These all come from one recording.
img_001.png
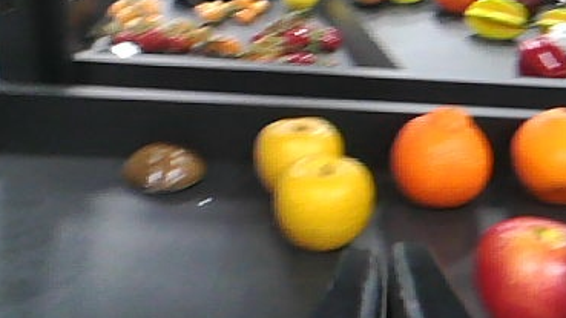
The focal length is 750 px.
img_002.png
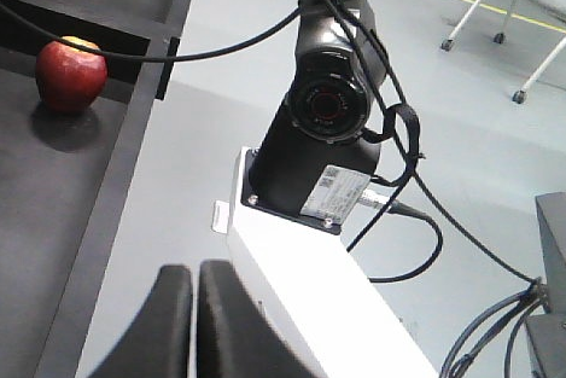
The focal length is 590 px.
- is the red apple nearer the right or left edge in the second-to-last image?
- Right
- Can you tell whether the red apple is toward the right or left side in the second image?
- Left
